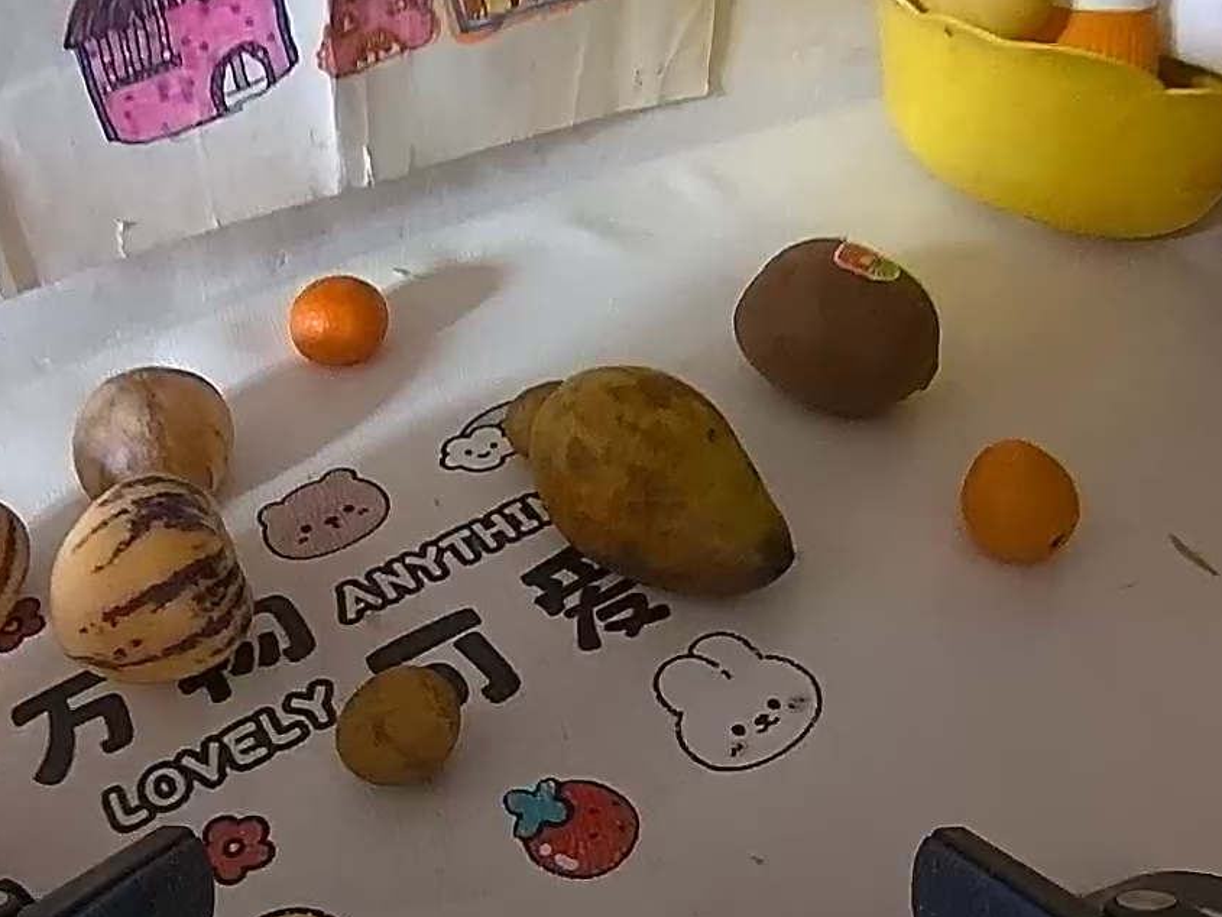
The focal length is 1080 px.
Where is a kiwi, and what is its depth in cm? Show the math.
Pixel: (835, 321)
Opposite edges: (764, 268), (918, 391)
Span in pixels = sqrt((918 - 764)^2 + (391 - 268)^2) = 197 px
True span ≈ 6.2 cm
Depth = focal length * true span / span in pixels = 1080 * 6.2 / 197 = 34.0 cm
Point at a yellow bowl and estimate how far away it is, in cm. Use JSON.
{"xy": [1067, 138], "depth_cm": 36.6}
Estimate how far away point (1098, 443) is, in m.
0.33
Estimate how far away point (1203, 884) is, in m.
0.21
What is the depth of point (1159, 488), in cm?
31.5
